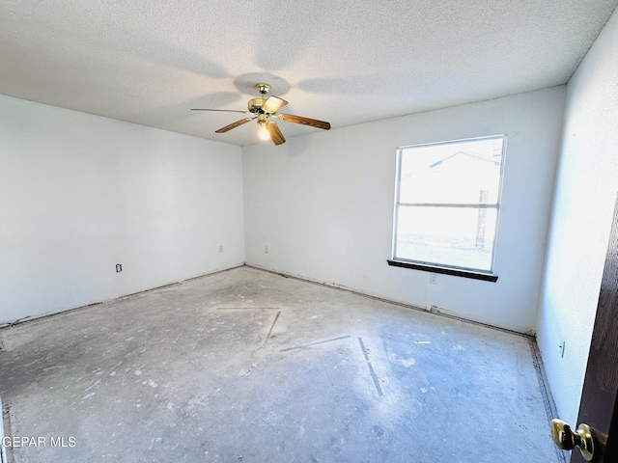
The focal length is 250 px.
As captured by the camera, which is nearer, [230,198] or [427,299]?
[427,299]

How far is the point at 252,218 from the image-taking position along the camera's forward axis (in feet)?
16.3

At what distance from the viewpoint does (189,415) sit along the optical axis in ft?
5.29

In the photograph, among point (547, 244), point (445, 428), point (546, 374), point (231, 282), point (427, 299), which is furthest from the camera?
point (231, 282)

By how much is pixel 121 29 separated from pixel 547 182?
3.54m

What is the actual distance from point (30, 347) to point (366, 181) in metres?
3.90

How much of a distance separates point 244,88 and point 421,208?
2.38 m

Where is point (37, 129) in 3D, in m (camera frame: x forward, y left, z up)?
(2.75, 2.93, 1.10)

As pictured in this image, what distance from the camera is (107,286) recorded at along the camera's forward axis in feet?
11.1

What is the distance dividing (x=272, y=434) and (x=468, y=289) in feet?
8.09

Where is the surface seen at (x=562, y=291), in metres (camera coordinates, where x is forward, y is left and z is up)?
(1.77, -1.76, -0.42)

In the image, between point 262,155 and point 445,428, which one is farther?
point 262,155

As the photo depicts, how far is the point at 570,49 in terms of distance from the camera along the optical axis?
171cm

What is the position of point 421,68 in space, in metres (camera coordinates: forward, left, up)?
(1.98, -0.87, 1.27)

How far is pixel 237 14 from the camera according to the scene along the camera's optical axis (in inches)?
56.3

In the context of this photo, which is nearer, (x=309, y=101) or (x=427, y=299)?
(x=309, y=101)

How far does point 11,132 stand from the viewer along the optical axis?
2611mm

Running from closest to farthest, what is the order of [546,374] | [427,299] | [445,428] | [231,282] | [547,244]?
[445,428], [546,374], [547,244], [427,299], [231,282]

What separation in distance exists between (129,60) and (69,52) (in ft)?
1.21

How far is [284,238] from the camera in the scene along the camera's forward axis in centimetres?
451

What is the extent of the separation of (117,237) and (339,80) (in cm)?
340

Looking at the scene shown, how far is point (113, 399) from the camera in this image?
67.9 inches

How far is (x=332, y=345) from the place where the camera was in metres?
2.38
